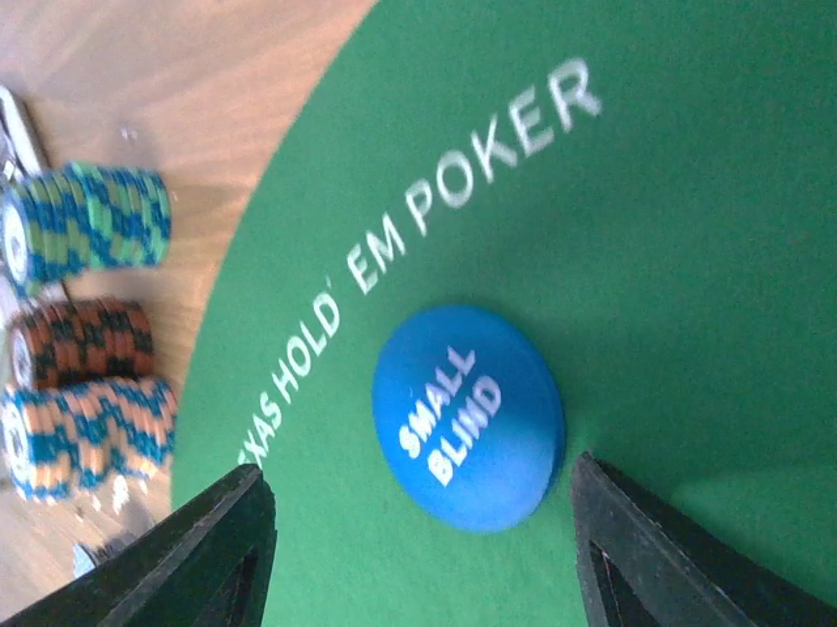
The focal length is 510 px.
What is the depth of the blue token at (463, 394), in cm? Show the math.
True size ≈ 4.8 cm
Edges: (445, 307), (493, 531)
Apparent size = √((493 − 445)² + (531 − 307)²) = 229 px
Distance from the camera = focal length × true size / apparent size = 510 × 4.8 / 229 = 10.7 cm
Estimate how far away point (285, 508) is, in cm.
16.0
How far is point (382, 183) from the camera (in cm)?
12.2
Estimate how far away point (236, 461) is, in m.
0.177
